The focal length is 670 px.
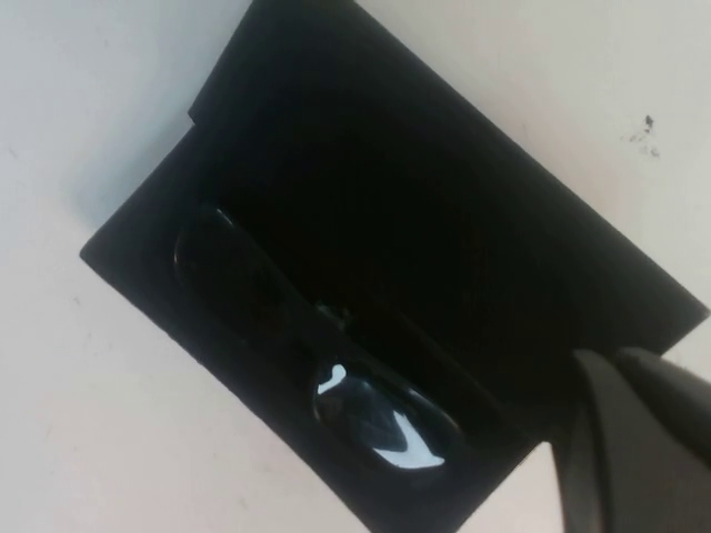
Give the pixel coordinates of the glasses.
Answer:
[332,365]

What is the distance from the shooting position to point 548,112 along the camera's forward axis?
0.276m

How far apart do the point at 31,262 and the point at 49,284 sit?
0.014 meters

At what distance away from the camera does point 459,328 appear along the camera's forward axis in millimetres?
250

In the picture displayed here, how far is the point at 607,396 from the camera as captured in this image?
0.320ft

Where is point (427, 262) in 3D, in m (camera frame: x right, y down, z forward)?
(0.028, -0.007, 0.252)

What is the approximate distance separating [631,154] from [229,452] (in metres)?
0.201

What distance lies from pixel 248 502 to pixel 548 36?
22.7 cm

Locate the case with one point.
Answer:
[443,189]

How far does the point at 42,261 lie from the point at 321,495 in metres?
0.157

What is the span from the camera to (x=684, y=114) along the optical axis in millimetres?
270

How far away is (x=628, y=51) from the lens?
0.904 ft

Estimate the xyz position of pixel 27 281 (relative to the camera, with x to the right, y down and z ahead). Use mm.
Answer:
(-142, 0, 296)

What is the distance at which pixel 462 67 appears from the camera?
281 mm

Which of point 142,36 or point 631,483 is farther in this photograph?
point 142,36

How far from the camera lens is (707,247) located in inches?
10.49

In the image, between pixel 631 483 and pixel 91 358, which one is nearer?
pixel 631 483

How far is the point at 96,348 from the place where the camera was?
0.284m
